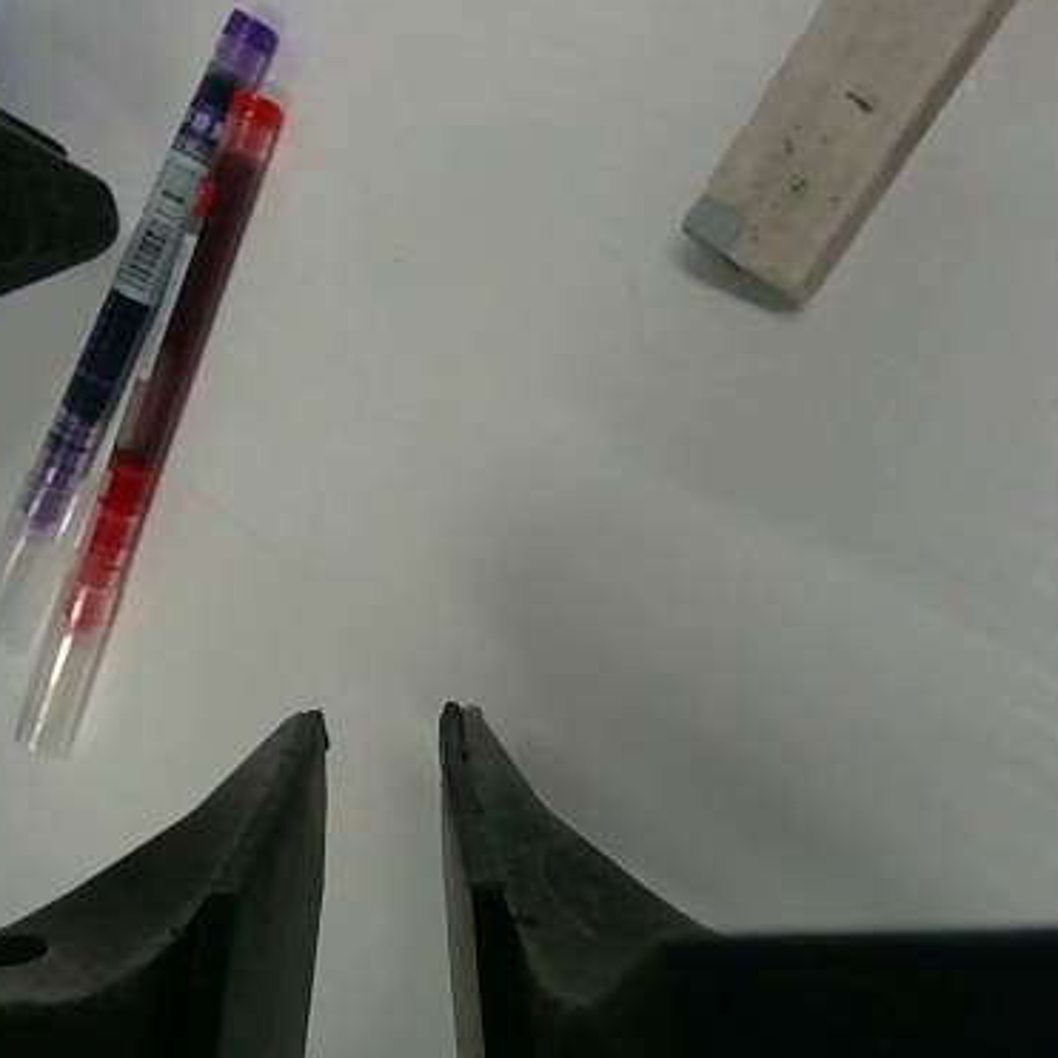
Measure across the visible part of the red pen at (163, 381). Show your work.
Real size ~ 14.3 cm
Edge pixels: (40, 748), (259, 96)
Size in the image = sqrt((259 - 40)**2 + (748 - 96)**2) = 688 px
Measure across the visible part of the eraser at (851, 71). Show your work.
Real size ~ 2.1 cm
Edge pixels: (803, 39), (931, 124)
Size in the image = sqrt((931 - 803)**2 + (124 - 39)**2) = 154 px
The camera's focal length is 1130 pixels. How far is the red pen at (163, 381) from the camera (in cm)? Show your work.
Distance from the camera = focal length * real size / size in the image = 1130 * 14.3 / 688 = 23.5 cm
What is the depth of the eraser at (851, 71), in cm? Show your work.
Distance from the camera = focal length * real size / size in the image = 1130 * 2.1 / 154 = 15.4 cm
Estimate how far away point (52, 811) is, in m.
0.248
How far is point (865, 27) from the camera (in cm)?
15.2
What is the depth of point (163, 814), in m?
0.231
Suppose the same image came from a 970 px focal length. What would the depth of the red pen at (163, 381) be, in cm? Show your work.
Distance from the camera = focal length * real size / size in the image = 970 * 14.3 / 688 = 20.2 cm
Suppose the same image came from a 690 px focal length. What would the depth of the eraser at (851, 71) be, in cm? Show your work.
Distance from the camera = focal length * real size / size in the image = 690 * 2.1 / 154 = 9.4 cm
